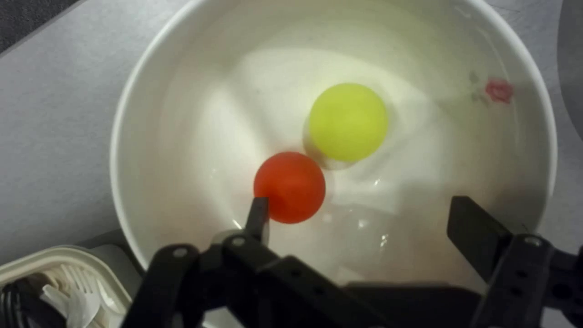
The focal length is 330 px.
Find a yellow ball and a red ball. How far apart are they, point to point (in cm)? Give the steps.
Yellow ball: pixel (348, 122), depth ≈ 16.8 cm
Red ball: pixel (291, 184), depth ≈ 16.2 cm
Offset in the image plane ≈ 4.2 cm
Depth offset = 16.8 − 16.2 = 0.6 cm
Straight-line distance = √(offset in the image plane² + depth offset²) = √(4.2² + 0.6²) = 4.2 cm
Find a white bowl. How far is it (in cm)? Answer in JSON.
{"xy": [119, 151], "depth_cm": 14.7}
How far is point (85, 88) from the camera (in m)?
0.207
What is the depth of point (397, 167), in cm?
19.9
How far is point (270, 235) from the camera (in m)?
0.212
